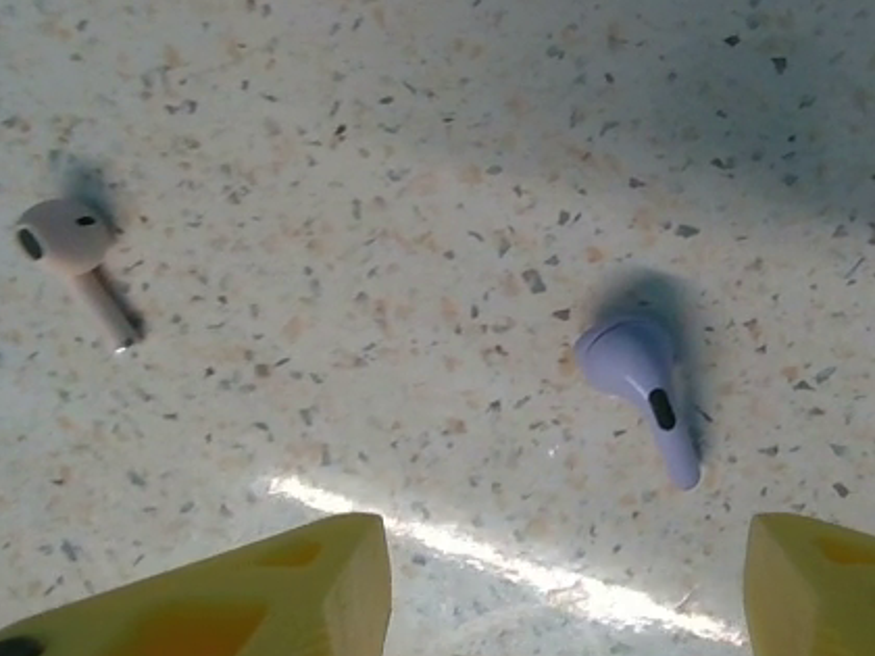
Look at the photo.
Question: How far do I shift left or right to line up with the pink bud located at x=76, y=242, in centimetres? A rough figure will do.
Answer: Just about 9 centimetres left.

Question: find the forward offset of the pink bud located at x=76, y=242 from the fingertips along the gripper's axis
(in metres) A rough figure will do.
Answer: About 0.07 metres along the axis.

